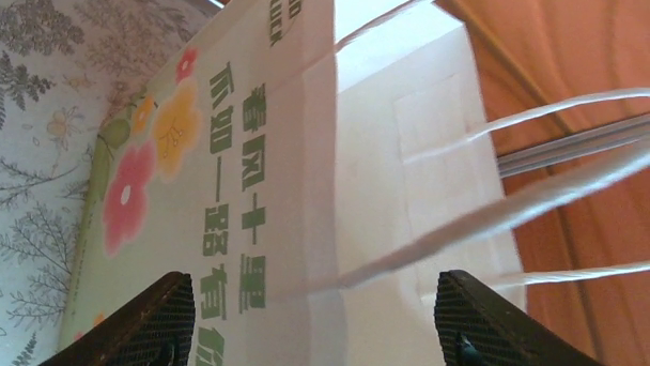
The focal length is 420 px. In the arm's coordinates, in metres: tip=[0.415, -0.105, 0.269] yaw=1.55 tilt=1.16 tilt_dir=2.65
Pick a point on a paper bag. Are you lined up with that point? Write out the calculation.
Paper bag: at (254, 173)
Spot straight below the gripper: (14, 340)
Offset right in the image ≈ 0.014 m
Offset up in the image ≈ 0.048 m
Image right, in the arm's axes = (cos(yaw), sin(yaw)) = (cos(1.55), sin(1.55)) = (0.021, 1.000)
Image up, in the arm's axes = (-sin(yaw), cos(yaw)) = (-1.000, 0.021)
Move = offset right * image right + offset up * image up = 0.014 * (0.021, 1.000) + 0.048 * (-1.000, 0.021) = (-0.048, 0.015) m
New position = tip + move = (0.415, -0.105) + (-0.048, 0.015) = (0.367, -0.090) m
Distance to move = sqrt((-0.048)^2 + 0.015^2) = 0.050 m
Lined up (within 0.02 m)? 0.050 >= 0.02, so no
